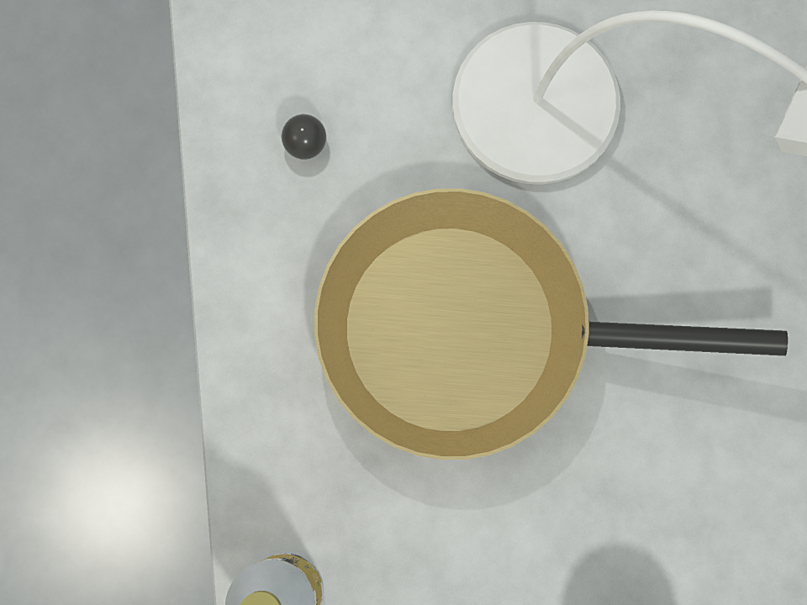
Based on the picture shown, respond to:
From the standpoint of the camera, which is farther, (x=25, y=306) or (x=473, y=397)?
(x=25, y=306)

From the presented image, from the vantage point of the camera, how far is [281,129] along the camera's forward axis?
1.070 metres

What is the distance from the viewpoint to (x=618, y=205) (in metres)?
1.061

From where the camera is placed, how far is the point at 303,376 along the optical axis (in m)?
1.031

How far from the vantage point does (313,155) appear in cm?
104.4

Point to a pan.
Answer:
(470, 325)

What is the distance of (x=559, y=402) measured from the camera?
3.231 ft

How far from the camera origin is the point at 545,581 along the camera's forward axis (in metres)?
1.002

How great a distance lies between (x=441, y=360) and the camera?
1031 millimetres

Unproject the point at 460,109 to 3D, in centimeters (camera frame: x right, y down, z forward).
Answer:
(5.2, -17.8, 105.7)

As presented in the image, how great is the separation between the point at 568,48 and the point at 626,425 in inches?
13.36

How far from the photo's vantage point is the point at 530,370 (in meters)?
1.030

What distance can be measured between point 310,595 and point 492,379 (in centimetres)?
27.2

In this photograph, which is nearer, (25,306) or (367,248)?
(367,248)

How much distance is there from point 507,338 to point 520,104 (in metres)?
0.217

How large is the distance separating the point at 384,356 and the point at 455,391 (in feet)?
0.233

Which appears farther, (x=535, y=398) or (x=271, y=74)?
(x=271, y=74)

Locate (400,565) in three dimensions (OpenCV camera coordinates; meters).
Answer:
(-0.003, 0.231, 1.003)
